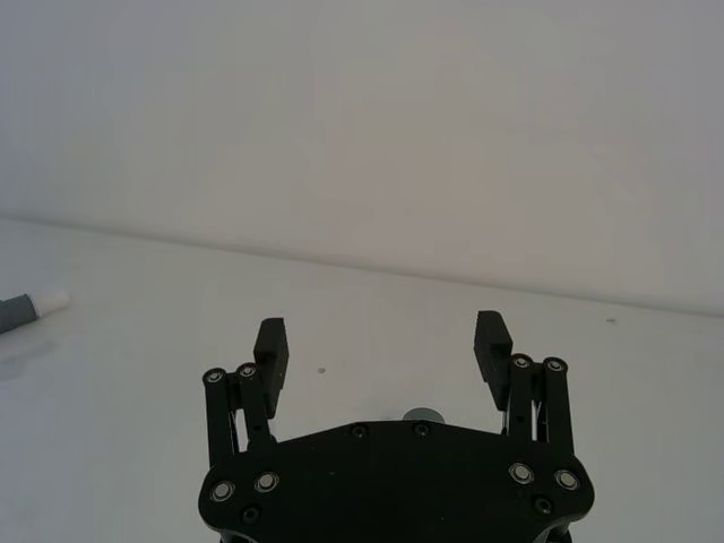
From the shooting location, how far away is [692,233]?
1.362 feet

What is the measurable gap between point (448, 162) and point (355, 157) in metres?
0.094

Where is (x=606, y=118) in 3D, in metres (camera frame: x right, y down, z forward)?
(0.211, -0.133, 0.383)

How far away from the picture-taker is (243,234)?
53.4cm

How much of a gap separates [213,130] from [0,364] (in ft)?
0.939

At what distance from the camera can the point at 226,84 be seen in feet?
1.442

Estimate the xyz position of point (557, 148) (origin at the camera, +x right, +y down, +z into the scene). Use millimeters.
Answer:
(177, -112, 405)

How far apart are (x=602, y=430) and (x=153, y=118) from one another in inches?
20.16

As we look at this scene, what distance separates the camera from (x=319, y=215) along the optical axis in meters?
0.499

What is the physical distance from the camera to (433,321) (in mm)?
437

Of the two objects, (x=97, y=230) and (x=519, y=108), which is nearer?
(x=519, y=108)

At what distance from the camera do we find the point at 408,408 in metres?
0.343

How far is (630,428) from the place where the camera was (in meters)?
0.326

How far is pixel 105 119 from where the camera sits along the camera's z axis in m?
0.483

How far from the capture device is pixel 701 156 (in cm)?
38.1

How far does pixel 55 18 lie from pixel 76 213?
8.96 inches

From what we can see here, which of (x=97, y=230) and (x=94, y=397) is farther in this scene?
(x=97, y=230)

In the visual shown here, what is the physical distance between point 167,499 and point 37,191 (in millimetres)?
472

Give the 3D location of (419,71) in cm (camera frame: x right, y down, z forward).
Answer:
(4.9, -17.8, 39.5)

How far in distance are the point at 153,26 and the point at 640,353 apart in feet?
1.794

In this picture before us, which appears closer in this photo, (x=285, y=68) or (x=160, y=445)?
(x=160, y=445)
